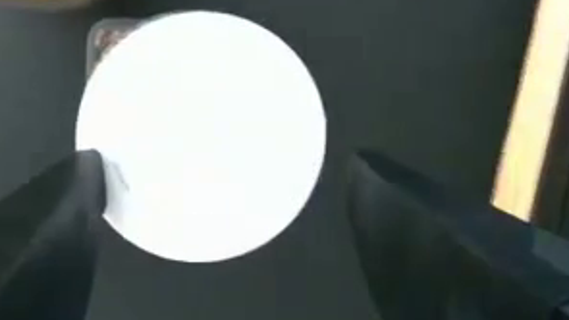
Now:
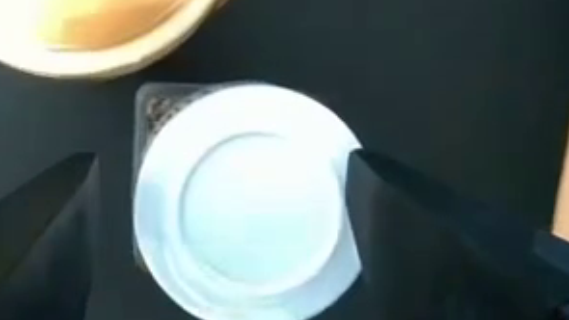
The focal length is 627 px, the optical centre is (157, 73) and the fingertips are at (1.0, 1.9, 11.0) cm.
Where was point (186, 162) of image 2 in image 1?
[138, 96]
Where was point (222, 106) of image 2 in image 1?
[174, 32]
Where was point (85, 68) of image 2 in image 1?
out of view
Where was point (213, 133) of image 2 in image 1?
[161, 56]
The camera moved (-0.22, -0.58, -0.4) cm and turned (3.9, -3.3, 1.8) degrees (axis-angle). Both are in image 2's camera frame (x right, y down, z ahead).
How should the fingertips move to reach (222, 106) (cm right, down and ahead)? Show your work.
Match in image 1: (174, 32)
Lens distortion: small
With the camera's turn undone = (174, 32) rotated by (-3.9, 3.3, -1.8) degrees = (210, 74)
Disparity in y = 74 - 106 = -32 px
Pixels from centre = 74 - 73 = 1 px
Depth = (focal length * move down - pixels from centre * move ahead) / disparity = (627 * (-0.58) - 1 * (-0.4)) / (-32) = (-363.66 - (-0.4)) / (-32) = -363.26 / (-32) = 11.4 cm
Right of the camera = (x - centre x) * depth / focal length = (222 - 157) * 11.4 / 627 = 1.2 cm
Down from the camera = (y - centre y) * depth / focal length = (106 - 73) * 11.4 / 627 = 0.6 cm
Offset = (right, down, depth) - fingertips = (1.2, 0.6, 11.4) - (1.0, 1.9, 11.0) = (0.2, -1.3, 0.4) cm
Would closing now pinch that exact spot? maybe
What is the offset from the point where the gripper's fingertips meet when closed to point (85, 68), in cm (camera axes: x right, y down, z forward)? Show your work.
Match in image 1: out of view, so can't triangulate
Depth by eye ~ 11.1 cm
Right of the camera = (x - centre x) * depth / focal length = (85 - 157) * 11.1 / 627 = -1.3 cm
Down from the camera = (y - centre y) * depth / focal length = (68 - 73) * 11.1 / 627 = -0.1 cm
Offset = (right, down, depth) - fingertips = (-1.3, -0.1, 11.1) - (1.0, 1.9, 11.0) = (-2.3, -2.0, 0.1) cm
Would closing now pinch that exact spot? no
